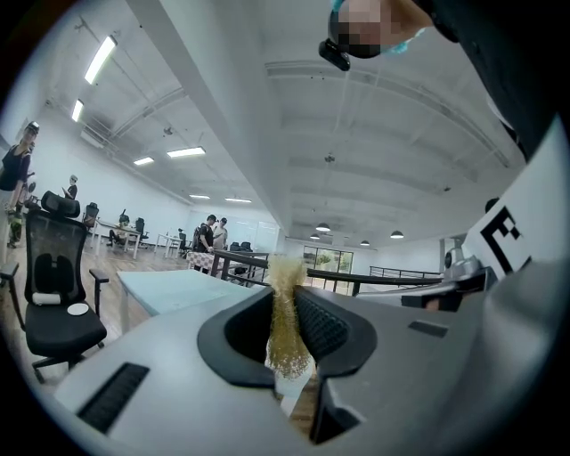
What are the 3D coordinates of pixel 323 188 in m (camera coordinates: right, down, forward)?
(1.335, -1.192, 4.396)

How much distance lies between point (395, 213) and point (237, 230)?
6759 millimetres

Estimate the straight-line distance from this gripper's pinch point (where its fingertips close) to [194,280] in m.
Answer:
1.22

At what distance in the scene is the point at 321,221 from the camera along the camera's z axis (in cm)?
607.2

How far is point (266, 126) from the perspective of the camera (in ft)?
5.94

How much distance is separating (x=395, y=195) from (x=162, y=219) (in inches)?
336.46

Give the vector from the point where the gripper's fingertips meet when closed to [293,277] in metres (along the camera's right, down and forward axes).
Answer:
(0.000, -0.006, 0.001)

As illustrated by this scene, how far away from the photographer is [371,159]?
279.2 cm

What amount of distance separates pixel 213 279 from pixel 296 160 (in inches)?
131.71

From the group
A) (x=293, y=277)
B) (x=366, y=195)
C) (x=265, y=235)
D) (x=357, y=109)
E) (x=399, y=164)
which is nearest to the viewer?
(x=293, y=277)

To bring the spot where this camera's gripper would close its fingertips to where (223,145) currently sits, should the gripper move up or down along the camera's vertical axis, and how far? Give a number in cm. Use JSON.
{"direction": "up", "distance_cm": 90.9}

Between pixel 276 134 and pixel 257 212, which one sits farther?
pixel 257 212

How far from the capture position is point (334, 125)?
2170 millimetres

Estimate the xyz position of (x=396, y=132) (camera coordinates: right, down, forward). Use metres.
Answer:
(2.191, -1.781, 1.854)

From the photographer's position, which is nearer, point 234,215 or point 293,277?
point 293,277

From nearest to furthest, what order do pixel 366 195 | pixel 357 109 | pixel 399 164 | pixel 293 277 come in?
1. pixel 293 277
2. pixel 357 109
3. pixel 399 164
4. pixel 366 195

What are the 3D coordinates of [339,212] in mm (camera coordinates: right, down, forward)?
(2424, -478, 5633)

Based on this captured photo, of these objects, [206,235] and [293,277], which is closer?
[293,277]

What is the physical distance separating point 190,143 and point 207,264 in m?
3.20

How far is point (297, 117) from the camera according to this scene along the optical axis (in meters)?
2.15

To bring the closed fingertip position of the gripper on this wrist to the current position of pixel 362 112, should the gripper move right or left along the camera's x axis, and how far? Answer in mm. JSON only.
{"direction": "right", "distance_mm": 1343}

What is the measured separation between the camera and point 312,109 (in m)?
1.95

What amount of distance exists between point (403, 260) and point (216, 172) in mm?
8076

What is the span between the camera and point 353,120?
1962 millimetres

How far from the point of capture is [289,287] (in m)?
0.11

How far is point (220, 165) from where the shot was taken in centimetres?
379.6

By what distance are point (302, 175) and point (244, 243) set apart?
2627 millimetres
